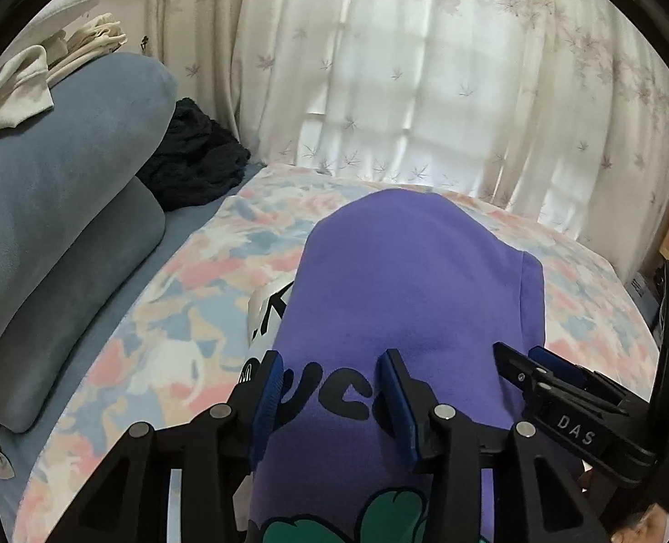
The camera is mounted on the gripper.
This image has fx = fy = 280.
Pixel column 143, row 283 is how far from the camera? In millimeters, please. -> 440 millimeters
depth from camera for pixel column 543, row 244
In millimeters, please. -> 731 millimeters
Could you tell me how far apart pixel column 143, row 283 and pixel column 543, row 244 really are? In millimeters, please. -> 1087 millimeters
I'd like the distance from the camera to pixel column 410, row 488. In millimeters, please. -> 68 millimeters
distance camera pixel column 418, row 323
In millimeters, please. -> 126 millimeters
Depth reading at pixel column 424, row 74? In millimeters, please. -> 708 millimeters
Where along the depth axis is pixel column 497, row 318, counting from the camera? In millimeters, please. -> 177 millimeters
